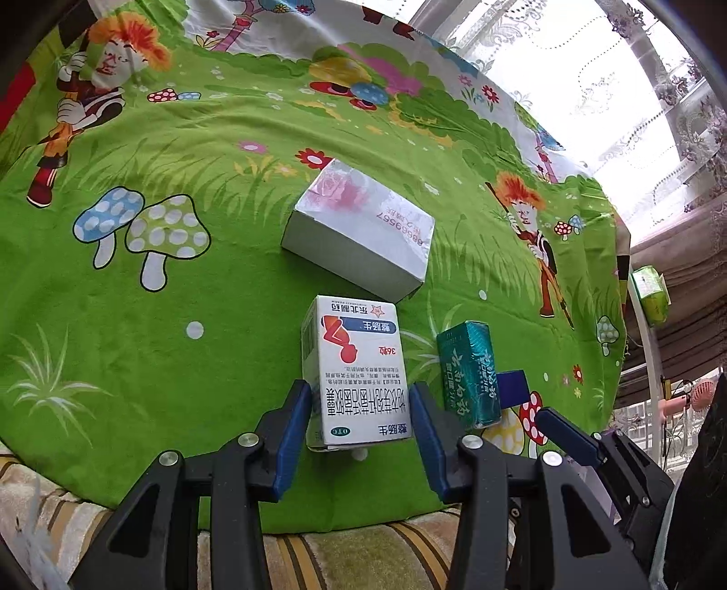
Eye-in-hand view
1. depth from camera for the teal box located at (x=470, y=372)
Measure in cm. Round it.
Approx. 16 cm
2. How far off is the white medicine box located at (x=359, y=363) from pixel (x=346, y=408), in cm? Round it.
Approx. 2 cm
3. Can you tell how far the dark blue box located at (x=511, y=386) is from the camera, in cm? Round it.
Approx. 18 cm
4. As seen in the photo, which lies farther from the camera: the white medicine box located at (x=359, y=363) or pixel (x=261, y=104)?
Pixel (x=261, y=104)
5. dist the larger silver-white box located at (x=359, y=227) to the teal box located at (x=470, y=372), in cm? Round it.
Approx. 11 cm
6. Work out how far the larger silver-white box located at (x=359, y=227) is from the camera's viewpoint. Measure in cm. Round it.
Approx. 16 cm
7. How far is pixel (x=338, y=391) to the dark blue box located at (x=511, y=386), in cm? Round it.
Approx. 15 cm
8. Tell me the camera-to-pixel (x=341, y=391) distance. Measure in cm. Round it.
Approx. 11 cm
